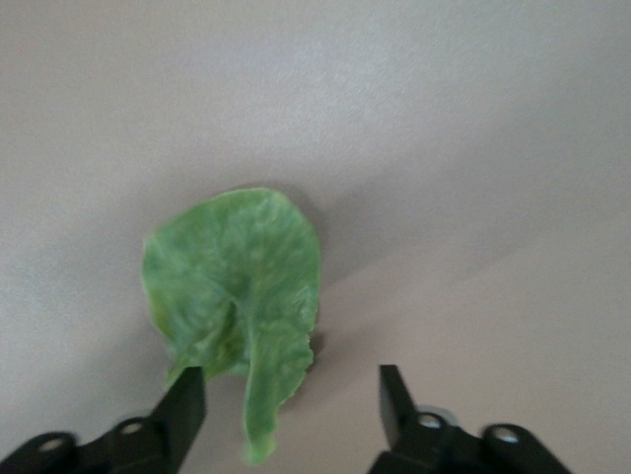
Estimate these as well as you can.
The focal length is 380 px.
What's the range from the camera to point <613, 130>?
8.2 in
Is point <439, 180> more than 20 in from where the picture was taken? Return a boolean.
False
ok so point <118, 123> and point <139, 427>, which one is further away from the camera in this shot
Point <118, 123>
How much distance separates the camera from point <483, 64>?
7.8 in
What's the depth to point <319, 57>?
7.5 in
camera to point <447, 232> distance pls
8.4 in
